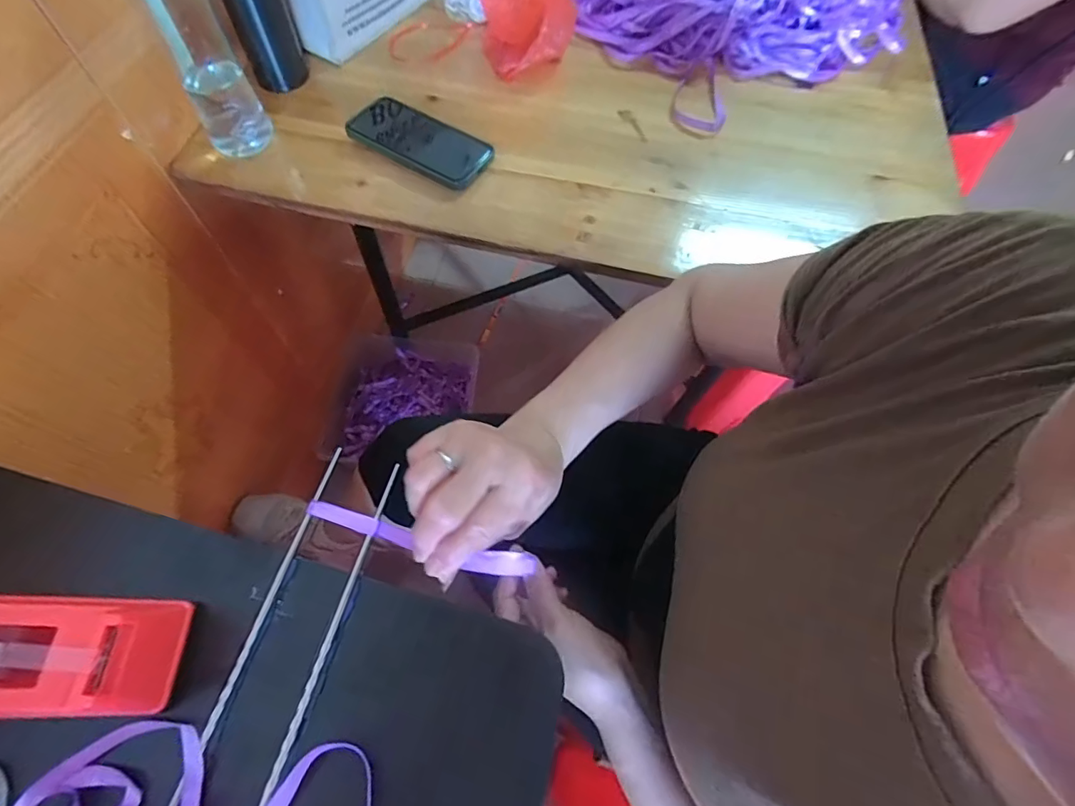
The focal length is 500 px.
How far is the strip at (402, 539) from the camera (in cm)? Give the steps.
Edges: (306, 514), (535, 573)
Physical size ≈ 15.6 cm
Size in pixels = sqrt((535 - 306)^2 + (573 - 514)^2) = 236 px
Depth = focal length * physical size / size in pixels = 500 * 15.6 / 236 = 33.1 cm
